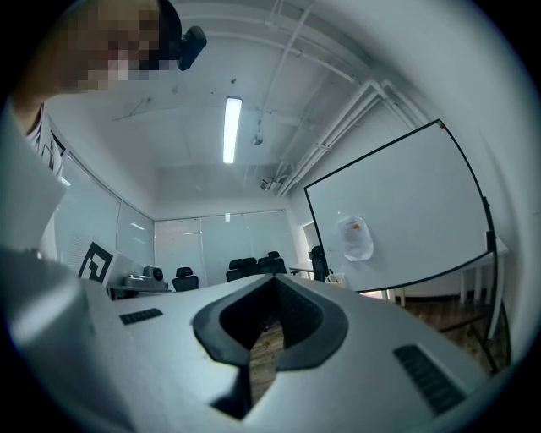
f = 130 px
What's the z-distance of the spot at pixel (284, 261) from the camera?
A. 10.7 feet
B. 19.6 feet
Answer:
A. 10.7 feet
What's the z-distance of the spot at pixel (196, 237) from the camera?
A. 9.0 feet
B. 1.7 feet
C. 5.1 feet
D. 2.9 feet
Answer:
A. 9.0 feet
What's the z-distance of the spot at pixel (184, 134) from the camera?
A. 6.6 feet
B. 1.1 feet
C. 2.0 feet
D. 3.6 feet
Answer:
A. 6.6 feet
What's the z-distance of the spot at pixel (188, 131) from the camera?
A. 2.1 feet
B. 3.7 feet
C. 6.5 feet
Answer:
C. 6.5 feet
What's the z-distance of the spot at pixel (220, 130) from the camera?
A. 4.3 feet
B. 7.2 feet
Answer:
B. 7.2 feet
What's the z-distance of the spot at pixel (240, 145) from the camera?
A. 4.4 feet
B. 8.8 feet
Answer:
B. 8.8 feet
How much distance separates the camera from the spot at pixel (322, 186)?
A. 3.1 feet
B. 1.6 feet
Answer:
A. 3.1 feet
